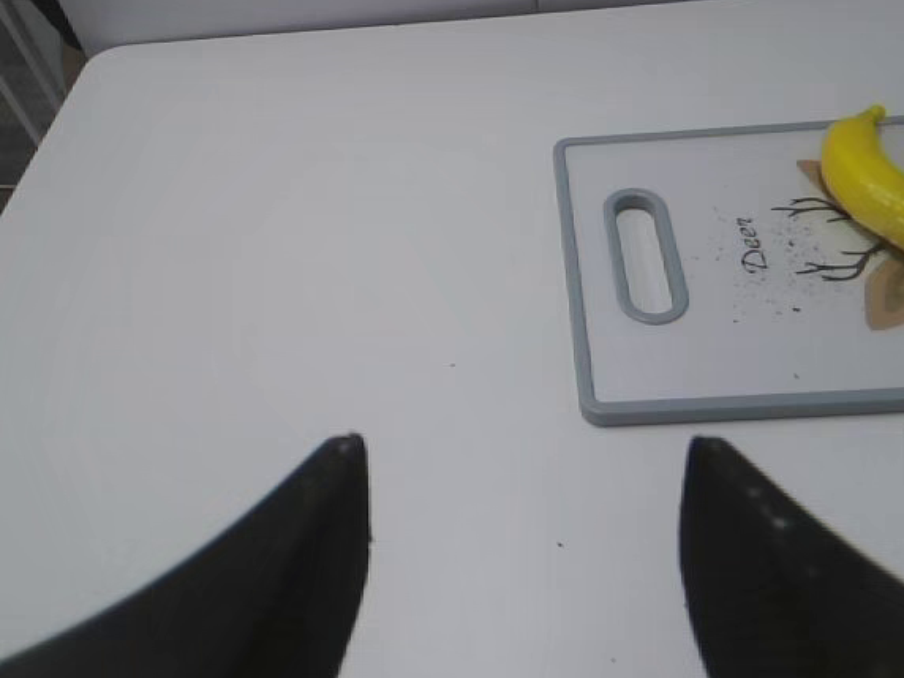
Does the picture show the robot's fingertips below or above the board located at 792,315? below
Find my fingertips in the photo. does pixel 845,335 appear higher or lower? higher
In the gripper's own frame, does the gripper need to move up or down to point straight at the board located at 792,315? down
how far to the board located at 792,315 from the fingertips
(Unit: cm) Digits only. 35
